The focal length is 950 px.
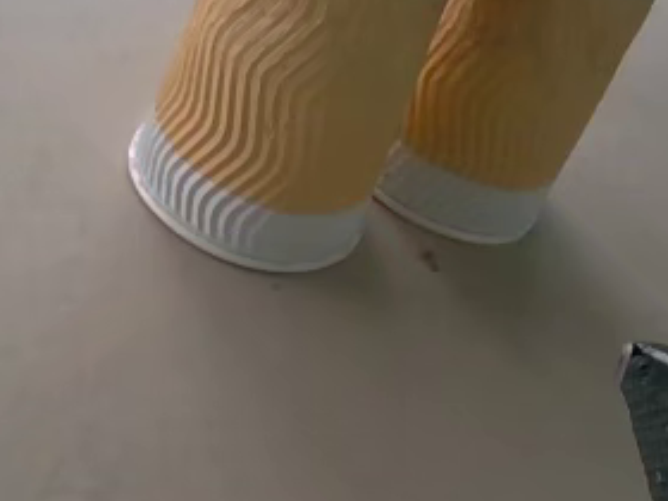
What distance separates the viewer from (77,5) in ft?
1.04

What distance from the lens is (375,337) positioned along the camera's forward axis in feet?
0.81

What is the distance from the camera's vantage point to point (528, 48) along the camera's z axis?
0.898 feet

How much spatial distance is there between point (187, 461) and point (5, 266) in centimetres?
6.7

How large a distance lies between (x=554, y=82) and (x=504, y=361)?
3.14 inches

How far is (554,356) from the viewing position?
0.27 metres

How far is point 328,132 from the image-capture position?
233 mm

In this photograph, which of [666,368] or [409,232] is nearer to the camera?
[666,368]

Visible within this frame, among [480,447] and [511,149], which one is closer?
[480,447]

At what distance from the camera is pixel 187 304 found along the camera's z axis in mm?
232

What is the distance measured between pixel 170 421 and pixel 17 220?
0.07m

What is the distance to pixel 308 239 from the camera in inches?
9.98

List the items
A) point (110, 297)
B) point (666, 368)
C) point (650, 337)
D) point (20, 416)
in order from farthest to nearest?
point (650, 337), point (110, 297), point (20, 416), point (666, 368)

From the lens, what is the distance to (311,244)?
256 millimetres

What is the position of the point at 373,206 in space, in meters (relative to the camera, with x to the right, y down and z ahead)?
(0.011, -0.013, 0.295)

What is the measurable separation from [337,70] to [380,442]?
3.43 inches

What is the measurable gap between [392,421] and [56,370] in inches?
3.18

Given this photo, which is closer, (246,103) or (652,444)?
(652,444)

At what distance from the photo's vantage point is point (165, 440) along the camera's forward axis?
0.647ft

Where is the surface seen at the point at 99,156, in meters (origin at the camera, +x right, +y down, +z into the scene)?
(-0.066, -0.027, 0.263)

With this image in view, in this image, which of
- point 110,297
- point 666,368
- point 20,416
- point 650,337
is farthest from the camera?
point 650,337

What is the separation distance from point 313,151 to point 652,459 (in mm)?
146

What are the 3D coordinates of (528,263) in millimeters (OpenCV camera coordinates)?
(59, 5, 300)
